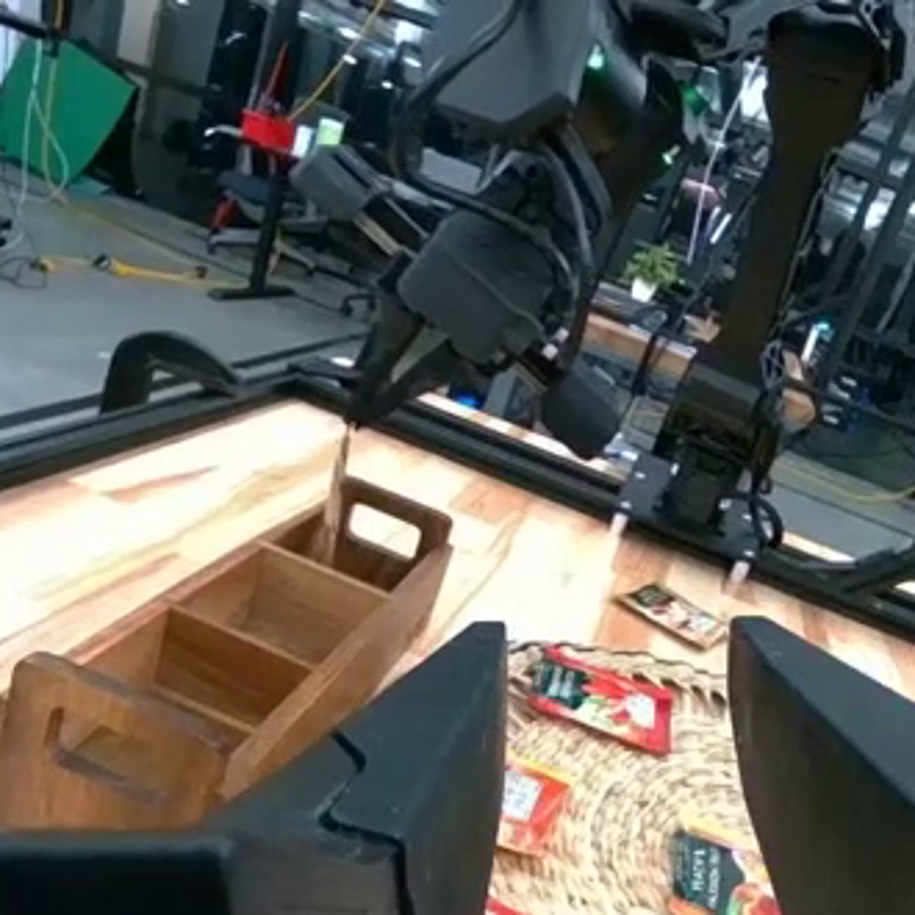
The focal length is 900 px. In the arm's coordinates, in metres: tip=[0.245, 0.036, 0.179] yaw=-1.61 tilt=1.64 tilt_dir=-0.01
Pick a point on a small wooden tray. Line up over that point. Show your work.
Small wooden tray: pixel (159, 719)
Going straight down, the gripper lands: below the picture
Gap right in the picture ≈ -0.089 m
Gap up in the picture ≈ 0.134 m
Picture right, in the arm's axes = (cos(yaw), sin(yaw)) = (cos(-1.61), sin(-1.61)) = (-0.039, -0.999)
Picture up, in the arm's axes = (-sin(yaw), cos(yaw)) = (0.999, -0.039)
Move = gap right * picture right + gap up * picture up = -0.089 * (-0.039, -0.999) + 0.134 * (0.999, -0.039) = (0.137, 0.084) m
Target = tip + move = (0.245, 0.036) + (0.137, 0.084) = (0.382, 0.120) m
Length of the move = sqrt(0.137^2 + 0.084^2) = 0.161 m
Lined up before the move (within 0.02 m)? 0.161 >= 0.02, so no
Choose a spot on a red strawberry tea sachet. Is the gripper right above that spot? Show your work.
Red strawberry tea sachet: pixel (622, 705)
Going straight down, the gripper lands: below the picture
Gap right in the picture ≈ 0.086 m
Gap up in the picture ≈ 0.327 m
Picture right, in the arm's axes = (cos(yaw), sin(yaw)) = (cos(-1.61), sin(-1.61)) = (-0.039, -0.999)
Picture up, in the arm's axes = (-sin(yaw), cos(yaw)) = (0.999, -0.039)
Move = gap right * picture right + gap up * picture up = 0.086 * (-0.039, -0.999) + 0.327 * (0.999, -0.039) = (0.323, -0.099) m
Target = tip + move = (0.245, 0.036) + (0.323, -0.099) = (0.568, -0.063) m
Length of the move = sqrt(0.323^2 + (-0.099)^2) = 0.338 m
Lined up (within 0.02 m)? 0.338 >= 0.02, so no
